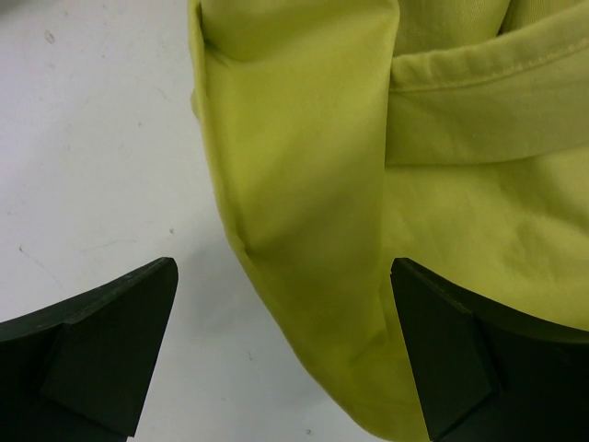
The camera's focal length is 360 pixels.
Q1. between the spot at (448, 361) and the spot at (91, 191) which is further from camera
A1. The spot at (91, 191)

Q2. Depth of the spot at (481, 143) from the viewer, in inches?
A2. About 5.1 inches

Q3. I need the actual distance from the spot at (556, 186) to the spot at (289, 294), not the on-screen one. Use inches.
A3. About 4.8 inches

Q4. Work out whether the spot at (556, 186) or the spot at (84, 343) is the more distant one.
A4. The spot at (556, 186)

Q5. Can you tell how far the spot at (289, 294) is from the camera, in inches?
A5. About 5.9 inches

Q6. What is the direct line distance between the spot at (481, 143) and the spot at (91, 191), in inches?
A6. About 8.6 inches

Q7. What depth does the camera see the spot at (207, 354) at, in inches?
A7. About 9.2 inches

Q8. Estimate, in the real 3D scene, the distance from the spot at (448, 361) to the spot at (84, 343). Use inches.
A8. About 3.7 inches

